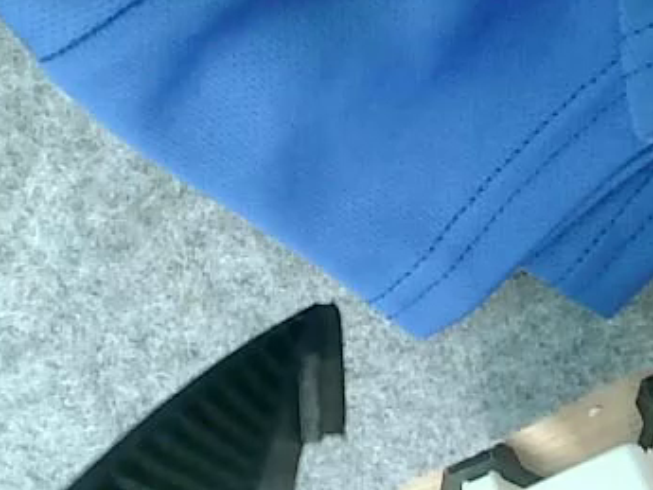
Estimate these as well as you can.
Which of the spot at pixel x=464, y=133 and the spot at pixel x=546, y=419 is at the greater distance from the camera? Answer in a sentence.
Between the spot at pixel x=464, y=133 and the spot at pixel x=546, y=419, the more distant from the lens is the spot at pixel x=546, y=419.
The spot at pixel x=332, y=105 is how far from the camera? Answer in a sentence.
The spot at pixel x=332, y=105 lies at roughly 156 mm from the camera.
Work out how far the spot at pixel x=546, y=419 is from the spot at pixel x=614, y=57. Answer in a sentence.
As the crow flies, the spot at pixel x=546, y=419 to the spot at pixel x=614, y=57 is 106 mm.
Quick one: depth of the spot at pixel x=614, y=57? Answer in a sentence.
Measured from the camera, the spot at pixel x=614, y=57 is 156 mm away.
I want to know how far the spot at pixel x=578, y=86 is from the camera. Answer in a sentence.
The z-distance from the camera to the spot at pixel x=578, y=86 is 158 mm.
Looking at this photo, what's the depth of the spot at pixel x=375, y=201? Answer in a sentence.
The spot at pixel x=375, y=201 appears at a camera distance of 165 mm.
